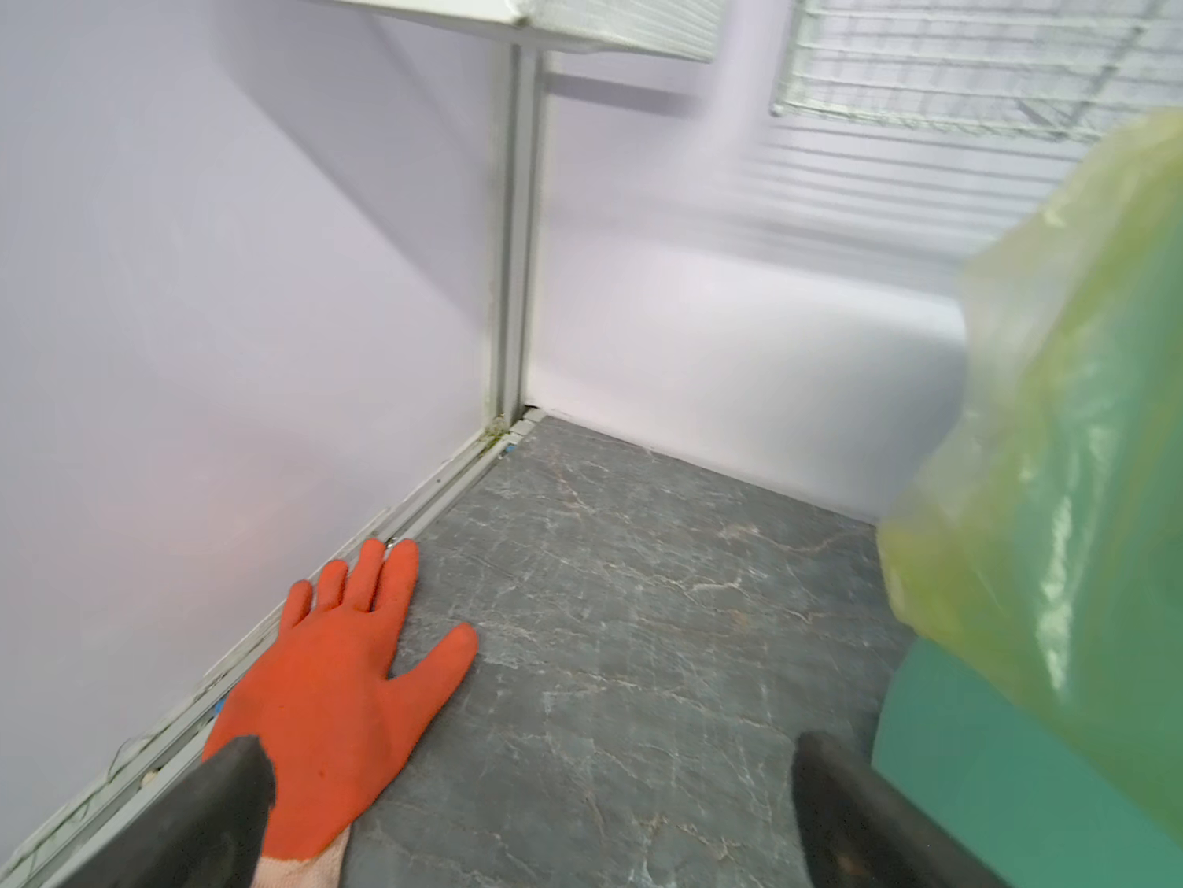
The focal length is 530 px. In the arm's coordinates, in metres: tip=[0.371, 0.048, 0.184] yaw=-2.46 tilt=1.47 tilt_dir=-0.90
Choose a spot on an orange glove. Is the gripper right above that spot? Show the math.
Orange glove: at (334, 719)
Going straight down, the gripper lands: below the image
Error right in the image ≈ -0.077 m
Error up in the image ≈ 0.105 m
Image right, in the arm's axes = (cos(yaw), sin(yaw)) = (cos(-2.46), sin(-2.46)) = (-0.777, -0.630)
Image up, in the arm's axes = (-sin(yaw), cos(yaw)) = (0.630, -0.777)
Move = error right * image right + error up * image up = -0.077 * (-0.777, -0.630) + 0.105 * (0.630, -0.777) = (0.126, -0.033) m
New position = tip + move = (0.371, 0.048) + (0.126, -0.033) = (0.497, 0.015) m
Length of the move = sqrt(0.126^2 + (-0.033)^2) = 0.130 m
Lined up (within 0.02 m)? 0.130 >= 0.02, so no
